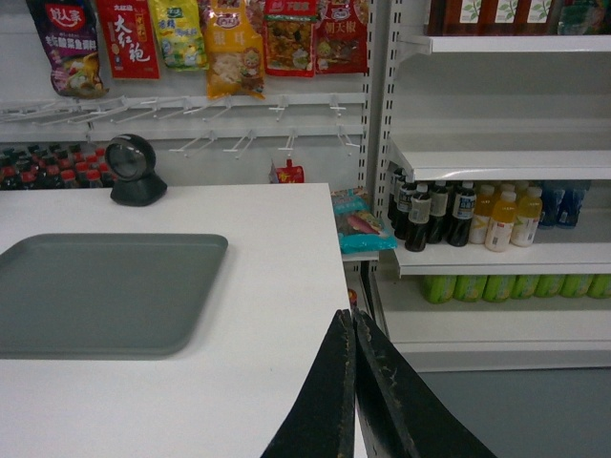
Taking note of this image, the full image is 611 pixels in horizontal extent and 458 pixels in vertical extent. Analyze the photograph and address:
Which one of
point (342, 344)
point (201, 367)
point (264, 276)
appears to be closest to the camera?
point (342, 344)

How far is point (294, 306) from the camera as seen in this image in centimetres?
49.4

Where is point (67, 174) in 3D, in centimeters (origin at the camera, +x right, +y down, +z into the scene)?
(-64.8, -16.0, 100.6)

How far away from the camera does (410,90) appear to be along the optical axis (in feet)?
3.858

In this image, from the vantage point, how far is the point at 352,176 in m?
1.312

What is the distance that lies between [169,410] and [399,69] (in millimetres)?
1103

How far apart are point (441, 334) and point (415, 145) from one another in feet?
1.944

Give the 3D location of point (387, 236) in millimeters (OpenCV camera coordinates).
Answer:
(207, 4, 1064)

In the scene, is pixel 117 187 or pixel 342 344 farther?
pixel 117 187

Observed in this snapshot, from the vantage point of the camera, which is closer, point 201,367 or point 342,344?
point 342,344

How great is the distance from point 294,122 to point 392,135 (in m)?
0.317

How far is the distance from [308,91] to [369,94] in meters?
0.190

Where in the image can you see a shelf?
(496, 161)

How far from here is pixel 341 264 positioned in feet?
1.900

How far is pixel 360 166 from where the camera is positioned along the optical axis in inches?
51.12

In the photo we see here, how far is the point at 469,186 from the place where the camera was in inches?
43.26

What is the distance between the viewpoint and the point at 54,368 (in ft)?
1.347

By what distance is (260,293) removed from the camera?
1.700 ft
